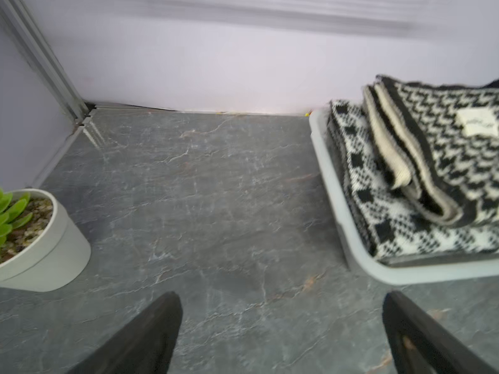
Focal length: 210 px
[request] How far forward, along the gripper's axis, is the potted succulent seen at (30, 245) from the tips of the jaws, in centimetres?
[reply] About 9.1 centimetres
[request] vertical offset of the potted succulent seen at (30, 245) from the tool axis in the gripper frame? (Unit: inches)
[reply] Down: 2.1 inches
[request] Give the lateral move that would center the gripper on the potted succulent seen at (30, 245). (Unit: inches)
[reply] Left: 9.2 inches
